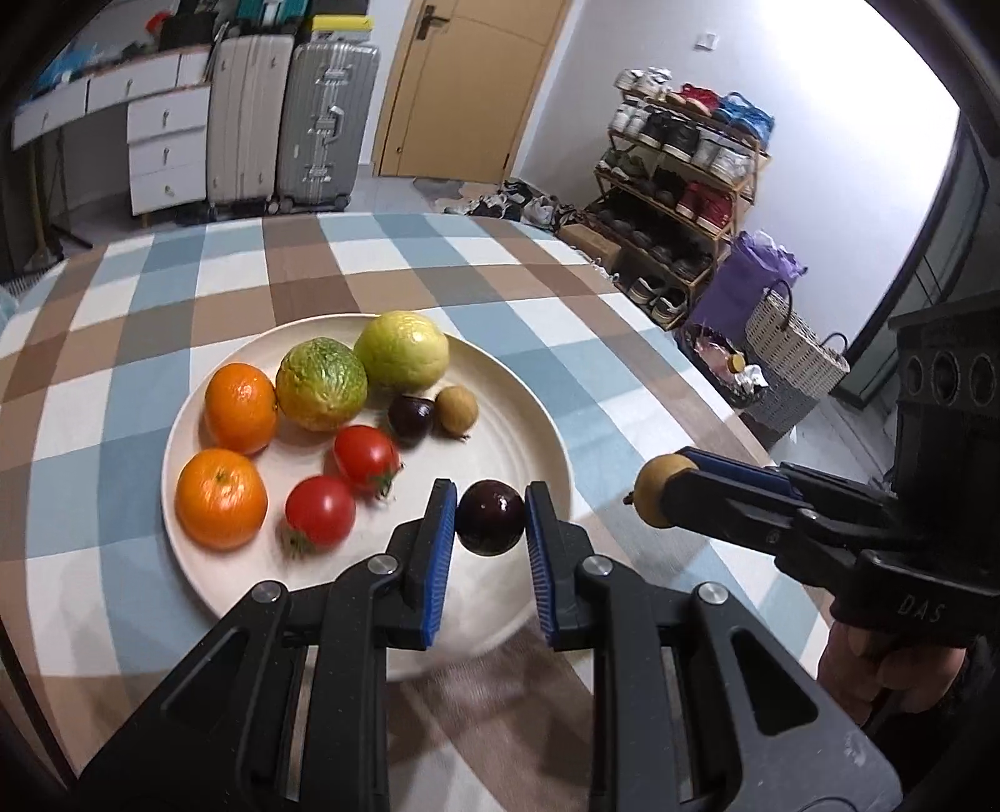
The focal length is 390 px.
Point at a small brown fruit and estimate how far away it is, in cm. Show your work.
Pixel: (455, 410)
Endpoints: (455, 438), (457, 385)
Size in the image = sqrt((457 - 455)^2 + (438 - 385)^2) = 53 px
Physical size: about 2.9 cm
Distance from the camera = focal length * physical size / size in the image = 390 * 2.9 / 53 = 21.3 cm
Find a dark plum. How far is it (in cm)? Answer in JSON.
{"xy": [491, 516], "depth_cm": 11.3}
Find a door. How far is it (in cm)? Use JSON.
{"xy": [462, 82], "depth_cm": 164.5}
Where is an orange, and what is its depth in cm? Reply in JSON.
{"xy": [220, 498], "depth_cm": 11.7}
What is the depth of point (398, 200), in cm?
167.7
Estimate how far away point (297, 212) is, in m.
1.334
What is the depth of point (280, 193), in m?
1.256
